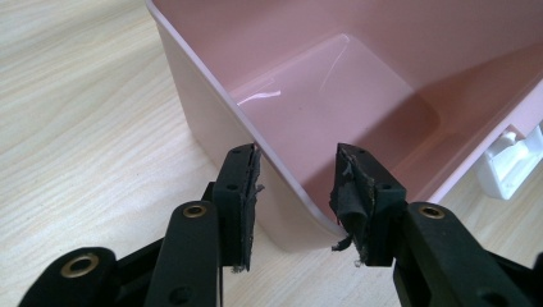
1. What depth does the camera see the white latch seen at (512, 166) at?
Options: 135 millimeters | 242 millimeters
135 millimeters
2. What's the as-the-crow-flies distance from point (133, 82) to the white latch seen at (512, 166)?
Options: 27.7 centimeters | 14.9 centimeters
27.7 centimeters
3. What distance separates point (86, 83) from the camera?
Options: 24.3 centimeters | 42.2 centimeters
24.3 centimeters
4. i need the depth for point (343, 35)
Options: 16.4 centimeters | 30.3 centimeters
30.3 centimeters
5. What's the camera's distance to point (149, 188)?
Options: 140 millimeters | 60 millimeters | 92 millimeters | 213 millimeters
213 millimeters
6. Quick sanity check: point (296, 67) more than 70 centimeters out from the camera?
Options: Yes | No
No
